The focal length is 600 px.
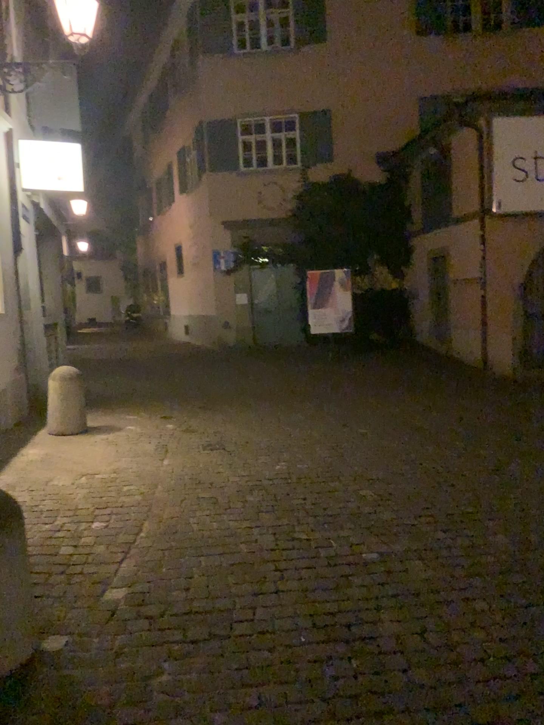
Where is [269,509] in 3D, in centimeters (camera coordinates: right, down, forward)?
(-1, 103, 400)

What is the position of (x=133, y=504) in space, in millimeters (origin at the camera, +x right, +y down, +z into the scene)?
(-935, 1016, 4094)

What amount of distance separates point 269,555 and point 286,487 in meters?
1.11

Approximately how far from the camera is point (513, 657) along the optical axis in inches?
95.4

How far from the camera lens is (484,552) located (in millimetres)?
3367

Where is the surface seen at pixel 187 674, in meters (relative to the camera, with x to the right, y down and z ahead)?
(-0.32, 1.21, 2.29)

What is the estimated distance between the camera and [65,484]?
4.52m

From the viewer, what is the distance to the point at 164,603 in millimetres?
2809

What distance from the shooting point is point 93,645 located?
2479mm

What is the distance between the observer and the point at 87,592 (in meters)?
2.92

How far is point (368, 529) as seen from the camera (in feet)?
12.1

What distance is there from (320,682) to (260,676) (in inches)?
8.8

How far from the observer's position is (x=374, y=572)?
3.12 m

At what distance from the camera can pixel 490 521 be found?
3.80 meters

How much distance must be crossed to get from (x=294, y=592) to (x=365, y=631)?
0.45m
